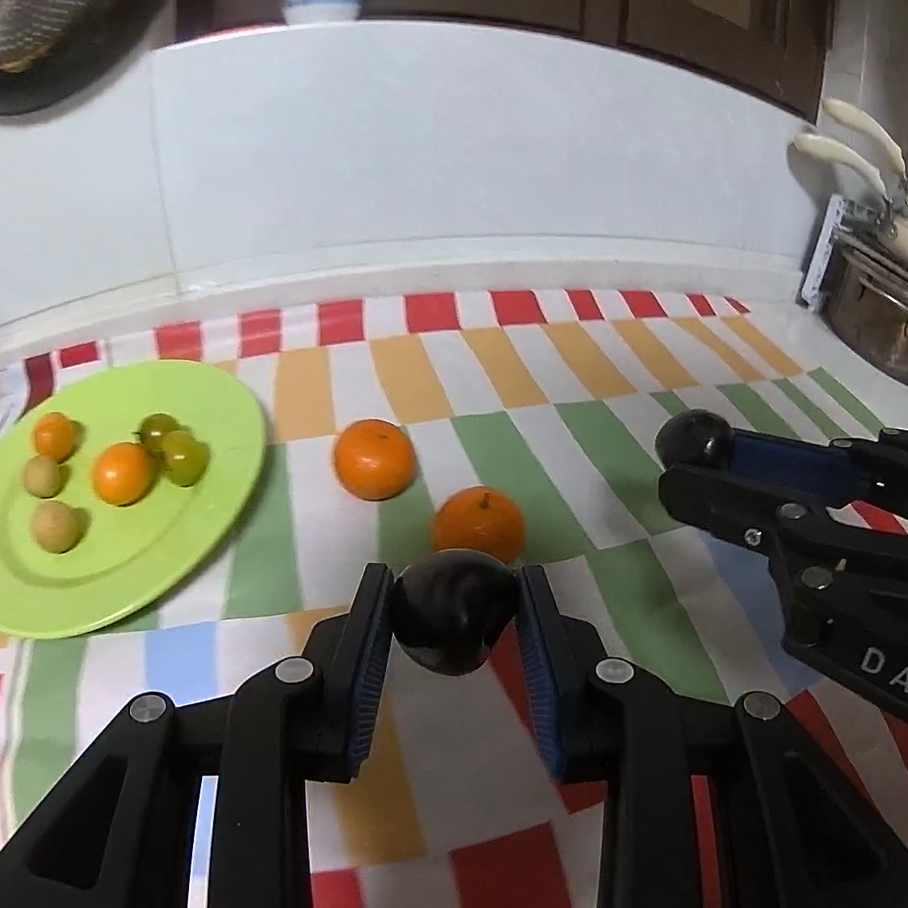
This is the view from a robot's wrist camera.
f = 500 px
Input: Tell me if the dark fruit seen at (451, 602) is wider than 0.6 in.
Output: yes
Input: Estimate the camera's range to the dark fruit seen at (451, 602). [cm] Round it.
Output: about 10 cm
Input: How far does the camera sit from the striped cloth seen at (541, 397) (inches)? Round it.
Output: about 13 in
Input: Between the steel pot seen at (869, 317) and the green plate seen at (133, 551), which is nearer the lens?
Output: the green plate
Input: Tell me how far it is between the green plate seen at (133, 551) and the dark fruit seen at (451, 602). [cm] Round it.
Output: about 19 cm
